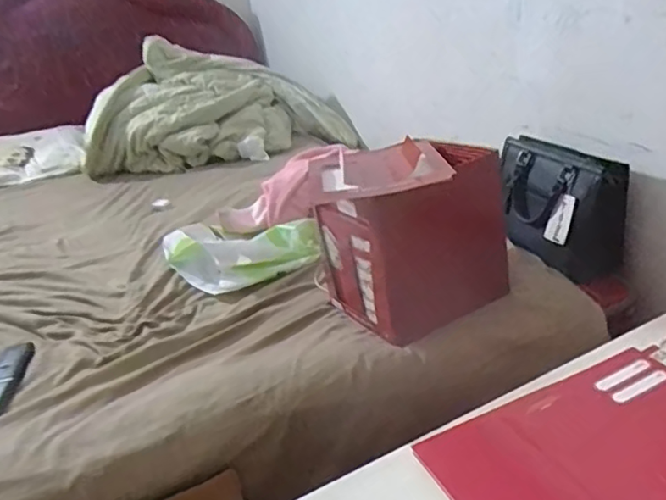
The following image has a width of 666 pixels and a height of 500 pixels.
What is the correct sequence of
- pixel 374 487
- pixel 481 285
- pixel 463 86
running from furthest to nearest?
pixel 463 86
pixel 481 285
pixel 374 487

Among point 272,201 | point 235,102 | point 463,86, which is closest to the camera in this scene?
point 272,201

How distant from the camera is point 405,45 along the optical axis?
5.117 feet

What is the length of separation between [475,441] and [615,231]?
64.1 cm

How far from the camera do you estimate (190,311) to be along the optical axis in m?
1.028

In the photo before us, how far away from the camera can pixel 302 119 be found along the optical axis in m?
1.955

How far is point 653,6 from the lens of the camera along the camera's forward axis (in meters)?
0.885

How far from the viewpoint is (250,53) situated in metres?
2.228

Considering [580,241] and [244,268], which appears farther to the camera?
[244,268]

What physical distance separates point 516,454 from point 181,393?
0.462 meters

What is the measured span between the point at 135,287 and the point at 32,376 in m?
0.270

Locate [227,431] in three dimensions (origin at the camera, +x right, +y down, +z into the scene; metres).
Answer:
(-0.136, 0.234, 0.748)

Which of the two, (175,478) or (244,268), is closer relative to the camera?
(175,478)

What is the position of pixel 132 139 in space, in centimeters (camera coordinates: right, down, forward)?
(-61.8, -34.1, 179.4)

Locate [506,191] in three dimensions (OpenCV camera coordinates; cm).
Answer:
(33.3, -11.3, 111.8)

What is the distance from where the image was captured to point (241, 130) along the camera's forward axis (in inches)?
69.51

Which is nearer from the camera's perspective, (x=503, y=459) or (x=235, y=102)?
(x=503, y=459)

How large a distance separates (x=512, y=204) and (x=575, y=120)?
19.0 cm

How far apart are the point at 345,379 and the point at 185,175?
1167mm

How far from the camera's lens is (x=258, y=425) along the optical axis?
0.758 metres

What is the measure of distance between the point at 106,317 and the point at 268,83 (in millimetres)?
1039

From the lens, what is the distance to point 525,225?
1.072 meters

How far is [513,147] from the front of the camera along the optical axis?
3.683 feet
